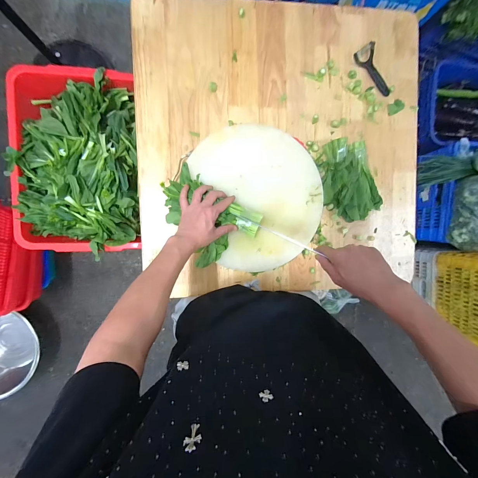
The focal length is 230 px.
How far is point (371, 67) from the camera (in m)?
0.638
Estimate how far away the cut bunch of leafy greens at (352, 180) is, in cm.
61.8
